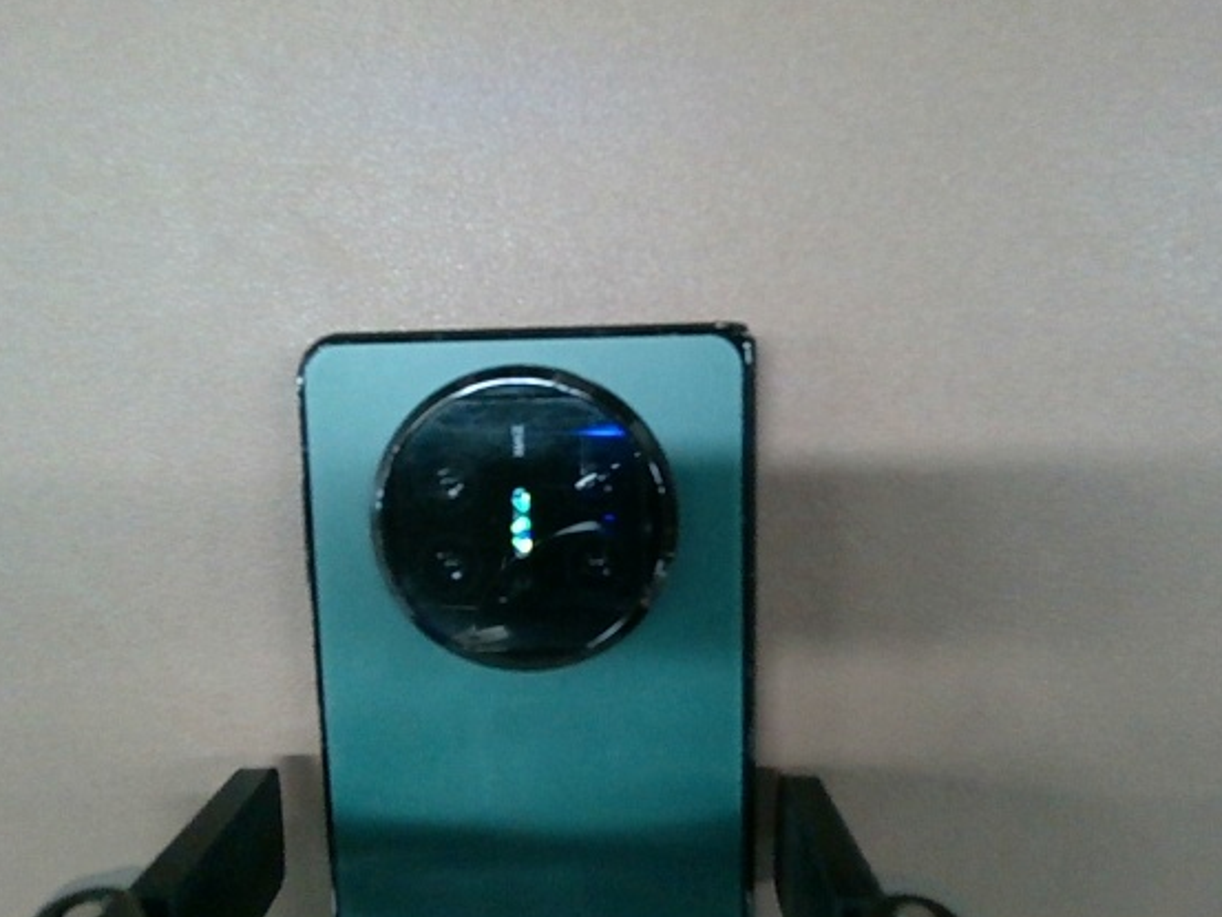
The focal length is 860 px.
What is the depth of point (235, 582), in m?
0.148
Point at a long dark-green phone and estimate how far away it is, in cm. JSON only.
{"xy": [529, 703], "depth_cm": 13.9}
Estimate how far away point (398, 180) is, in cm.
14.0
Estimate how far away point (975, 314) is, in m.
0.137
